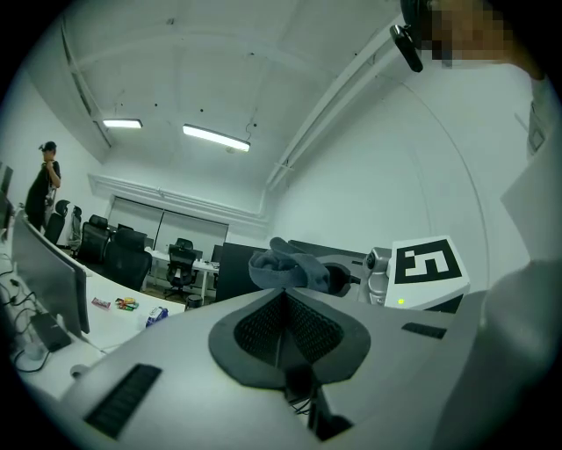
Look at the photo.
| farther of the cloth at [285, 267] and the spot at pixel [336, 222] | the spot at pixel [336, 222] |
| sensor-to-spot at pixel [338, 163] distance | 1.53 metres |
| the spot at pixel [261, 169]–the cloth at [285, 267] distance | 3.53 metres |
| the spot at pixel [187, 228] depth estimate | 2.92 metres |
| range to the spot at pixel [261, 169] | 3.29 metres |
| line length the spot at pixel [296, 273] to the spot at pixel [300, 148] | 2.22 metres |
